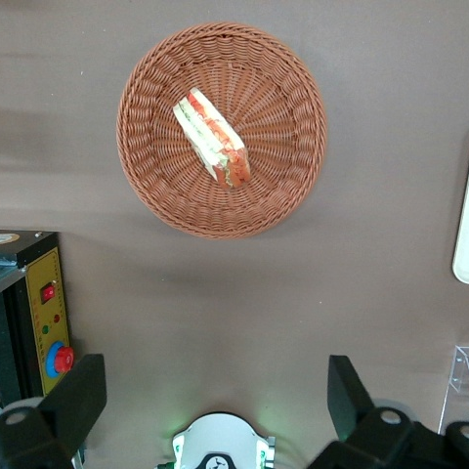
Question: What would you say the width of the basket near 157,185 is? Roughly is fine.
Answer: 292 millimeters.

Question: i need the depth for the basket near 157,185
Roughly is fine.
Answer: 575 millimeters.

